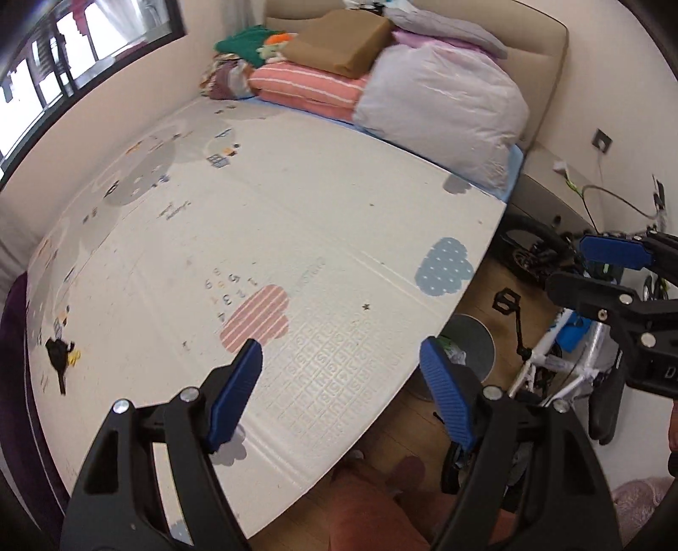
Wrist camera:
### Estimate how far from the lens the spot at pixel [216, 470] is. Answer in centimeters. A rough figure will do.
I'd estimate 32 cm.

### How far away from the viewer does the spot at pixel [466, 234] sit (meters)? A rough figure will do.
Looks like 0.55 m.

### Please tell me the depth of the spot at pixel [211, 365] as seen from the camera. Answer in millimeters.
I'd estimate 421 mm.

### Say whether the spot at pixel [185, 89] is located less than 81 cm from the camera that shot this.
no

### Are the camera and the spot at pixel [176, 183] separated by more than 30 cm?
yes

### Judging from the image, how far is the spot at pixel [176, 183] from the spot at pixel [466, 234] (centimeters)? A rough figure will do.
roughly 87 cm

